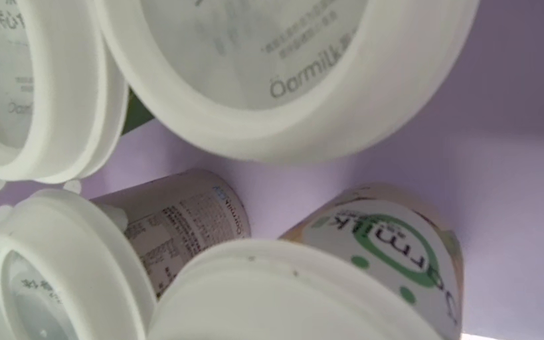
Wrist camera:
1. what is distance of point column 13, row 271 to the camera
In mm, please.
Close to 151 mm.
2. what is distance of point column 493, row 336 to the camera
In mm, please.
Close to 147 mm.
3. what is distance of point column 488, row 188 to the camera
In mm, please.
Close to 133 mm.
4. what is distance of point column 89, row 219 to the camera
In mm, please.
Close to 132 mm.
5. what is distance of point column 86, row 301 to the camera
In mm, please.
Close to 125 mm.
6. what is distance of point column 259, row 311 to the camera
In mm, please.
Close to 77 mm.
